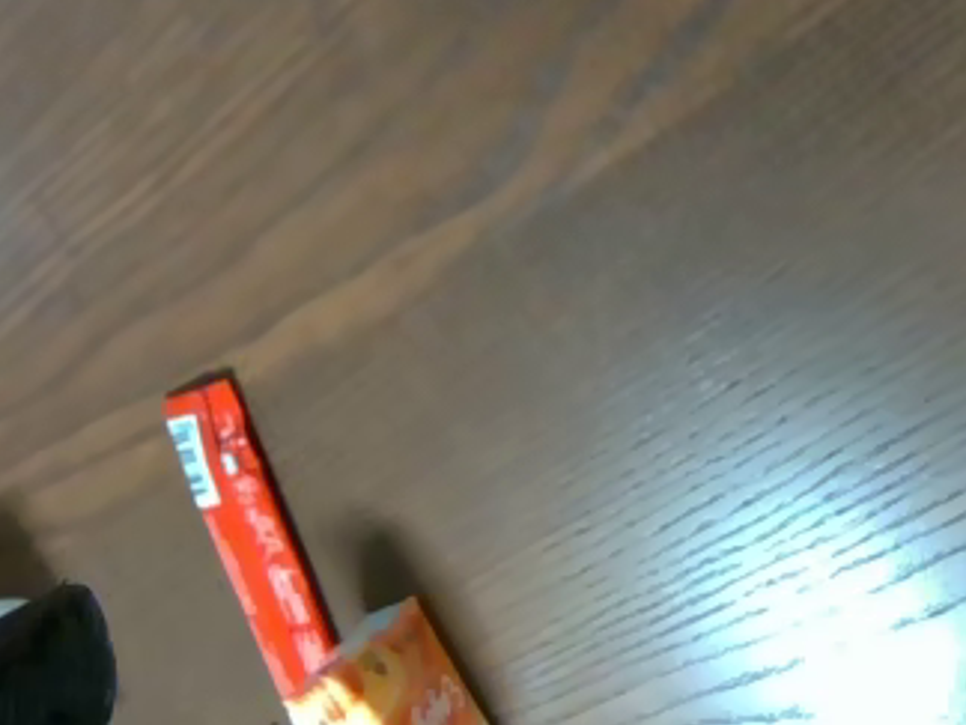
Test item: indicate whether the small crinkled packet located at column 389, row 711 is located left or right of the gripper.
left
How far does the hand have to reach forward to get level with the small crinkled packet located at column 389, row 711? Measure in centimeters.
14.8
